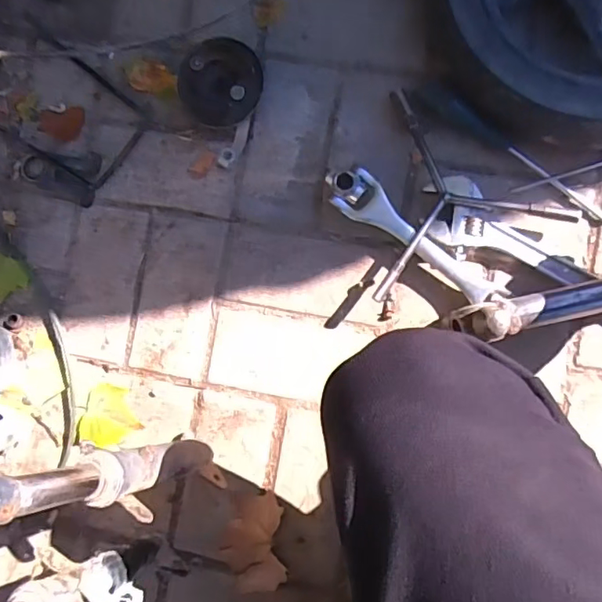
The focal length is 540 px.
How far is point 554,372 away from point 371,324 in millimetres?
203

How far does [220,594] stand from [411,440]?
45.8 cm

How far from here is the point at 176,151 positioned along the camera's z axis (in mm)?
666

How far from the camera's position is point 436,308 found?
0.61 metres

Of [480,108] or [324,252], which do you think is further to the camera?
[324,252]

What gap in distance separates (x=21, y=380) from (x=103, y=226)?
218 millimetres

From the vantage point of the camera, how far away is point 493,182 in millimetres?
598

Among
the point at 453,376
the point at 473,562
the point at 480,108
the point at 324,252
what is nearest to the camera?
the point at 473,562

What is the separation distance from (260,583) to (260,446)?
0.15 meters

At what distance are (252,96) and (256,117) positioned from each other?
0.103 feet

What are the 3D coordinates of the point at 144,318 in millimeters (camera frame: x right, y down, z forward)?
(-193, 22, 669)

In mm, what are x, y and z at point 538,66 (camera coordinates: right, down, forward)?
(243, -240, 554)

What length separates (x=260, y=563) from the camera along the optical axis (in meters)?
0.63

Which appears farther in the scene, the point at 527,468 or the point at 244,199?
the point at 244,199

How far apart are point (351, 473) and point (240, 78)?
18.51 inches

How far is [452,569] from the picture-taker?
293 millimetres

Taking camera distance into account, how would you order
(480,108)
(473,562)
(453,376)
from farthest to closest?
(480,108) → (453,376) → (473,562)

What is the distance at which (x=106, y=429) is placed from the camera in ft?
2.19

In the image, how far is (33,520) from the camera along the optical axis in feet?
2.24

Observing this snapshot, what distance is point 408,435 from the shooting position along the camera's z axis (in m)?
0.31

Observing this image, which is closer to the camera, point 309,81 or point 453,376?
point 453,376

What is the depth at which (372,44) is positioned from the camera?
2.076 ft

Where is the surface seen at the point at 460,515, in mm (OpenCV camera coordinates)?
(87, 117, 296)
